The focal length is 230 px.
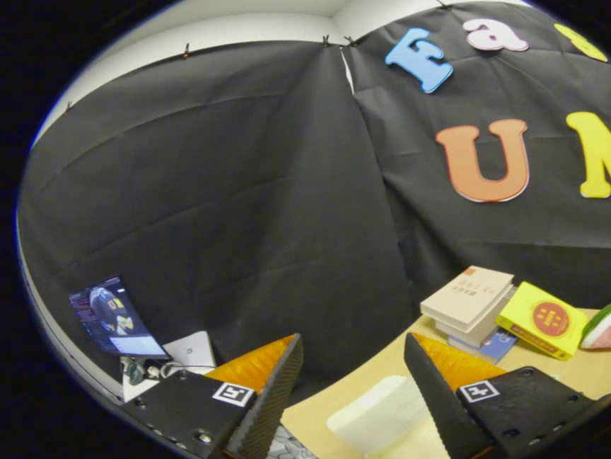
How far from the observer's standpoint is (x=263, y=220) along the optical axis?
2.579 feet

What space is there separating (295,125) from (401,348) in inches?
36.88

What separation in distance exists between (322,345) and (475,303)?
65.9 centimetres

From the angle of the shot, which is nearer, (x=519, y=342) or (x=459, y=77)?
(x=519, y=342)

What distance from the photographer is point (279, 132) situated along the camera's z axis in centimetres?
76.8

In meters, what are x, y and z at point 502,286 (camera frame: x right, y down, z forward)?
(0.532, 0.184, 0.434)

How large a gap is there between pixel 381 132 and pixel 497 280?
78.0 cm

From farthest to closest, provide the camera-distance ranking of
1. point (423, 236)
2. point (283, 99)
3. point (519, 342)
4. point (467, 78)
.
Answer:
point (423, 236) > point (283, 99) > point (467, 78) > point (519, 342)

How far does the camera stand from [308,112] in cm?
78.9

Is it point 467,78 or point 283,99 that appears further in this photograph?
point 283,99

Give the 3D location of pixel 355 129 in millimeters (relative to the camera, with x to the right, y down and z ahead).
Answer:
(183, -477, 842)

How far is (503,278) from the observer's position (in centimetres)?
46.4

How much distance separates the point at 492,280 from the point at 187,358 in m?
1.154

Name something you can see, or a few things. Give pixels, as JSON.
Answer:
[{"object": "table", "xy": [319, 415]}, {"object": "white storage box", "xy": [380, 416]}]

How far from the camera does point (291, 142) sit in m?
0.782

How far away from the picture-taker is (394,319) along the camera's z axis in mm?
937

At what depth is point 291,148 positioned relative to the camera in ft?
2.576

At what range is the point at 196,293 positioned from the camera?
737 mm
